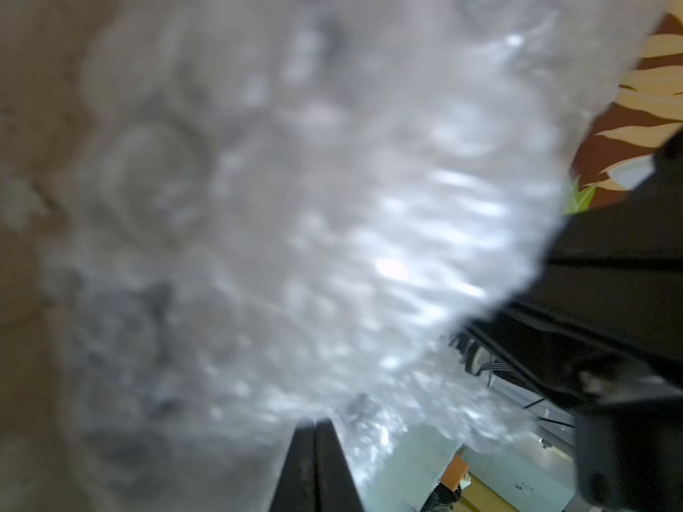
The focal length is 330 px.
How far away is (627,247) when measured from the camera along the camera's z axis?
84 mm

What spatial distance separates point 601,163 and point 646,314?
60.7cm

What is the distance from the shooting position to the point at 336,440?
8.3 centimetres

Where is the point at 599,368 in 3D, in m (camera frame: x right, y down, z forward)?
(0.078, 0.032, 0.107)

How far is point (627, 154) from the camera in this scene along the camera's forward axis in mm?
536

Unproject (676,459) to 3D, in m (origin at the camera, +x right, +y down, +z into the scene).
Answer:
(0.092, 0.053, 0.099)

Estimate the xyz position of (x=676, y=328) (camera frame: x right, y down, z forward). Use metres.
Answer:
(0.070, 0.014, 0.075)

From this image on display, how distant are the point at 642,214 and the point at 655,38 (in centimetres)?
60.0

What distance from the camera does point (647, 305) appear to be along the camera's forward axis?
0.260 feet

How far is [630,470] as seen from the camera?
0.104 metres

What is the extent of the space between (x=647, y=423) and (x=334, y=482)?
0.320ft

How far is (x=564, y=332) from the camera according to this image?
0.091 m

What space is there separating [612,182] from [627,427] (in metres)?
0.585

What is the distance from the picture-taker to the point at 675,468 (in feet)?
0.325

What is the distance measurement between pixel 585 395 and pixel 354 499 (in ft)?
0.287

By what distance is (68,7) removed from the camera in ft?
0.131

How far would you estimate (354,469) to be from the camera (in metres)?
0.130
